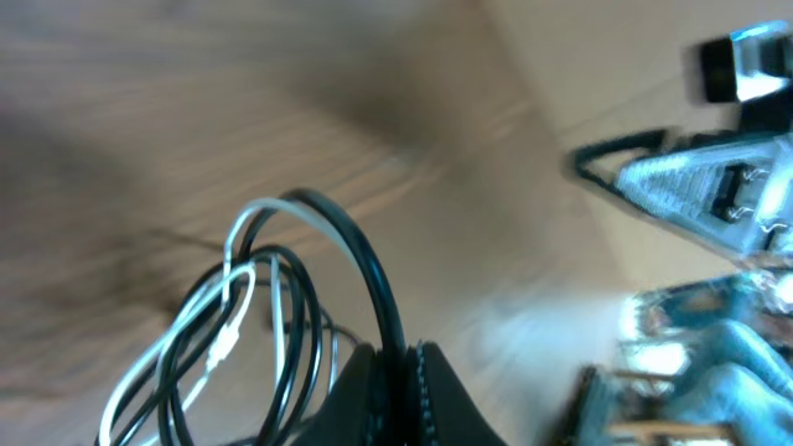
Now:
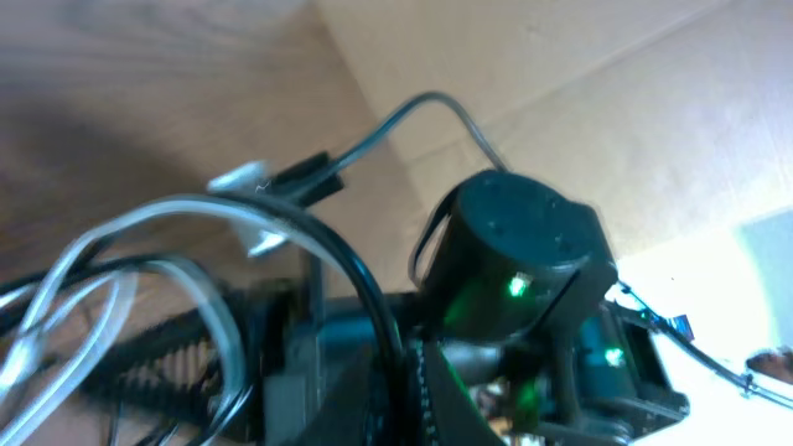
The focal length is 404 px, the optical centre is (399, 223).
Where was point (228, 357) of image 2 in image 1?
moved
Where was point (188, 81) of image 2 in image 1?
[349, 56]
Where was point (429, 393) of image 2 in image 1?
on the gripper
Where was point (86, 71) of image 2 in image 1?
[275, 53]
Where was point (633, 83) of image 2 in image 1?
out of view
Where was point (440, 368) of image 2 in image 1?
on the gripper
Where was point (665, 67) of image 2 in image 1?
out of view
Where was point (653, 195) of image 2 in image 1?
out of view
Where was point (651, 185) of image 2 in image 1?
out of view
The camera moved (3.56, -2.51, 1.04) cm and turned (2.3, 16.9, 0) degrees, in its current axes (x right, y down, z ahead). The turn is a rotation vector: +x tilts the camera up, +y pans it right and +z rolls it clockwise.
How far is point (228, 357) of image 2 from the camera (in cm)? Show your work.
Same point in image 1: it moved, so can't triangulate
Estimated depth ≈ 16.3 cm
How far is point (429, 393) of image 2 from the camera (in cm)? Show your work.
Same point in image 1: it moves with the camera, so can't triangulate
Estimated depth ≈ 7.0 cm
